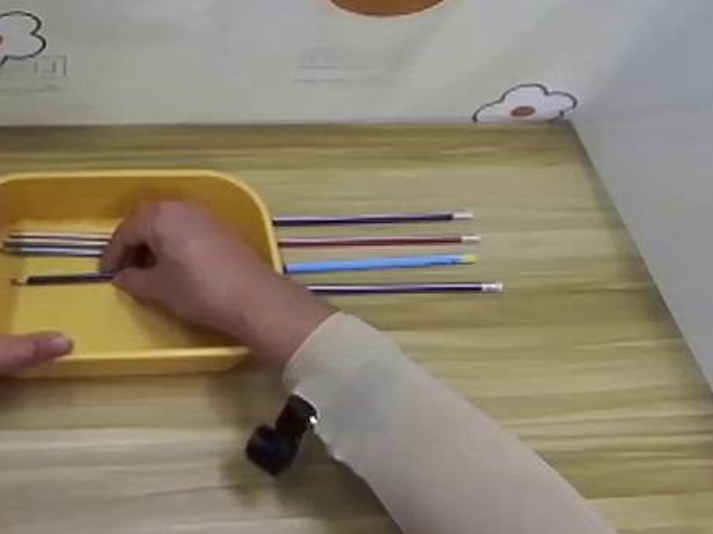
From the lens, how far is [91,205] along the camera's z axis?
0.664 m

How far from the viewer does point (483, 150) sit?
878 millimetres

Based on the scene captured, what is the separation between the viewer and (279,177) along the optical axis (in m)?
0.778

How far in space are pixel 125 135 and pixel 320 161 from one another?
18.7cm

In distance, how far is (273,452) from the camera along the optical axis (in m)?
0.589

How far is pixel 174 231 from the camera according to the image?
60.2 cm

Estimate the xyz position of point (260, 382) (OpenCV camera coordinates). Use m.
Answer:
(-0.073, 0.089, 0.667)

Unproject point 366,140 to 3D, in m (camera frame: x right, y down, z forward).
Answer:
(0.011, -0.123, 0.843)

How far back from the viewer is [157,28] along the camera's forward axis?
2.082 ft

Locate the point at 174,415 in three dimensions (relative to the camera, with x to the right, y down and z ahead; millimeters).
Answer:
(-135, 113, 636)

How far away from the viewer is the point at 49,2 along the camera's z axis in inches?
22.30

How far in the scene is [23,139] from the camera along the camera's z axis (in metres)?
0.712

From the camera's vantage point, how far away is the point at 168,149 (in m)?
0.761
